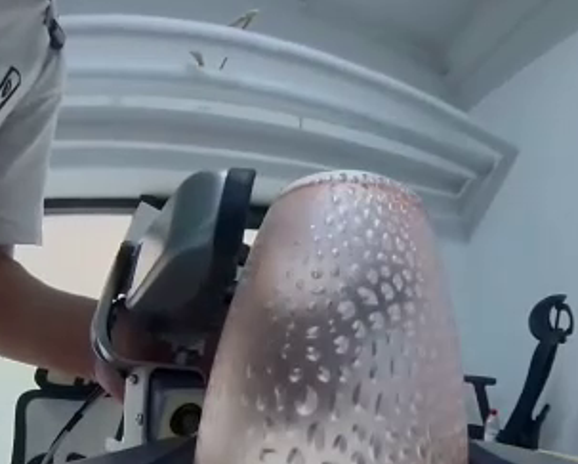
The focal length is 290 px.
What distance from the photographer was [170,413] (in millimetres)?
109

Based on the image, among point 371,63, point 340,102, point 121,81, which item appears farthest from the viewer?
point 371,63

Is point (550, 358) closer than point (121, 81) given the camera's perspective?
Yes

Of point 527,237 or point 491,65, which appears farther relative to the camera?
point 491,65

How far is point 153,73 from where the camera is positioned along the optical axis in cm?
105.9

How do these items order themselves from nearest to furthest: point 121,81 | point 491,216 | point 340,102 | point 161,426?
point 161,426, point 121,81, point 340,102, point 491,216

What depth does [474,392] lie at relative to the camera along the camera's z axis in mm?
1171

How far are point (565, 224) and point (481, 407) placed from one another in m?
1.049

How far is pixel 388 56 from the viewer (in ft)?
6.972

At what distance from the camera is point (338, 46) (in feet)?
6.470

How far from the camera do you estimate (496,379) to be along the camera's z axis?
1292mm

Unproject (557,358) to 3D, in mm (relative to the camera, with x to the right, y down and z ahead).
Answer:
(1350, 564, 996)

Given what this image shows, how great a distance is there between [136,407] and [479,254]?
1.958 m

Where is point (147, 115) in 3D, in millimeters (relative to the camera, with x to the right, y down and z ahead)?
(-604, -515, 1215)

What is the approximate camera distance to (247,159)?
1.459 metres

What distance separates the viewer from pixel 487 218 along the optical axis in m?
1.588

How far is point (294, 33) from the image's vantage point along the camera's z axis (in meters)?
1.881

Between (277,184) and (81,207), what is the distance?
97.7 cm

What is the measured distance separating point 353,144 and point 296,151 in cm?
29.0

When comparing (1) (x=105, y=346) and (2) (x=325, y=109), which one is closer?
(1) (x=105, y=346)

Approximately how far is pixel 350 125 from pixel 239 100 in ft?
1.666

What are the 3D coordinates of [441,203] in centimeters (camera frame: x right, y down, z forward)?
(102.6, -22.9, 184.3)

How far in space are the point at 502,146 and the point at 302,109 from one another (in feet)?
4.067
